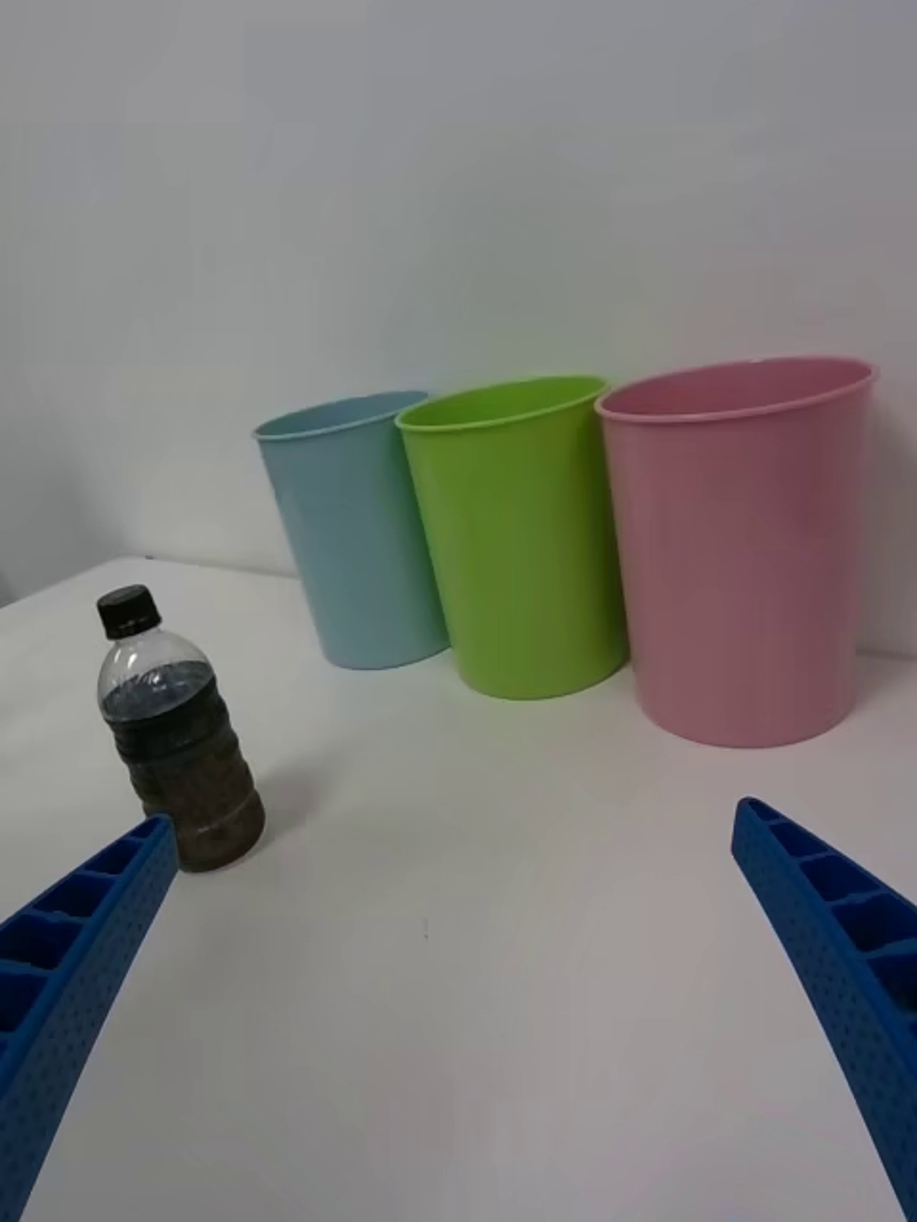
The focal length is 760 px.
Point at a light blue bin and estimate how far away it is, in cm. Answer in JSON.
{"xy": [356, 529], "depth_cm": 62.8}
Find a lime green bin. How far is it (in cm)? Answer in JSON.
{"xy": [522, 537], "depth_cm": 53.4}
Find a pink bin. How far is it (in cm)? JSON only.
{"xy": [747, 548], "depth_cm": 43.0}
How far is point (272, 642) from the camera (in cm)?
78.9
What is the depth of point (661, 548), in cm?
45.7
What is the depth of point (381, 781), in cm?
53.4
